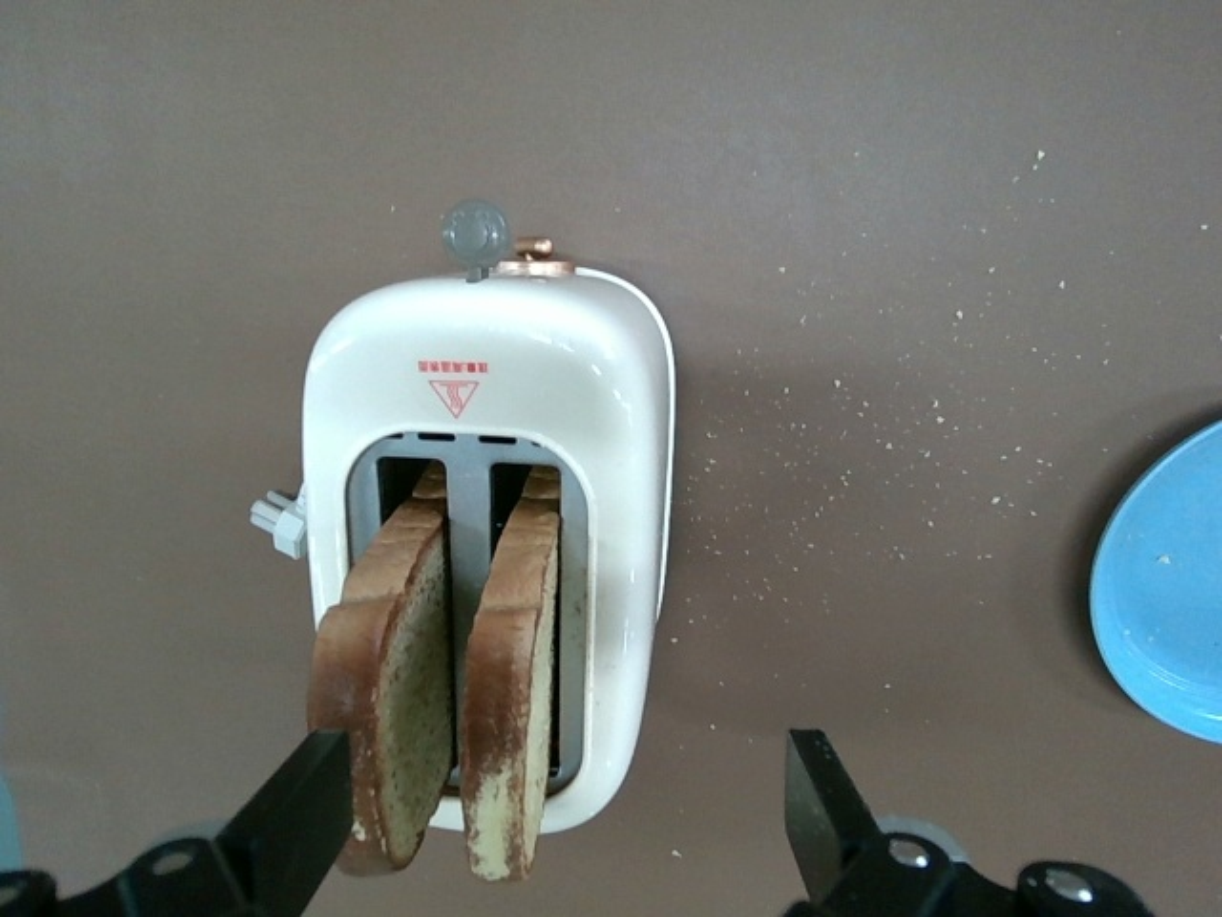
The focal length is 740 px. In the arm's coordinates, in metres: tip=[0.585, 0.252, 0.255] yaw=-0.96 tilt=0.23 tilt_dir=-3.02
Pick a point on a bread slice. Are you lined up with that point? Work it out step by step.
Bread slice: pixel (506, 696)
Spot straight below the gripper: (619, 559)
Offset right in the picture ≈ -0.023 m
Offset up in the picture ≈ -0.011 m
Picture right, in the arm's axes = (cos(yaw), sin(yaw)) = (cos(-0.96), sin(-0.96)) = (0.574, -0.819)
Picture up, in the arm's axes = (-sin(yaw), cos(yaw)) = (0.819, 0.574)
Move = offset right × picture right + offset up × picture up = -0.023 × (0.574, -0.819) + (-0.011) × (0.819, 0.574) = (-0.022, 0.013) m
Goal = tip + move = (0.585, 0.252) + (-0.022, 0.013) = (0.563, 0.265) m
Distance to move = √((-0.022)² + 0.013²) = 0.026 m
Lined up (within 0.02 m)? 0.026 ≥ 0.02, so no
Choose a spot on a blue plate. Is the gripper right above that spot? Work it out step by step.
Blue plate: pixel (1156, 581)
Spot straight below the gripper: (619, 559)
Offset right in the picture ≈ 0.278 m
Offset up in the picture ≈ -0.074 m
Picture right, in the arm's axes = (cos(yaw), sin(yaw)) = (cos(-0.96), sin(-0.96)) = (0.574, -0.819)
Picture up, in the arm's axes = (-sin(yaw), cos(yaw)) = (0.819, 0.574)
Move = offset right × picture right + offset up × picture up = 0.278 × (0.574, -0.819) + (-0.074) × (0.819, 0.574) = (0.099, -0.270) m
Goal = tip + move = (0.585, 0.252) + (0.099, -0.270) = (0.684, -0.018) m
Distance to move = √(0.099² + (-0.270)²) = 0.288 m
Lined up (within 0.02 m)? 0.288 ≥ 0.02, so no
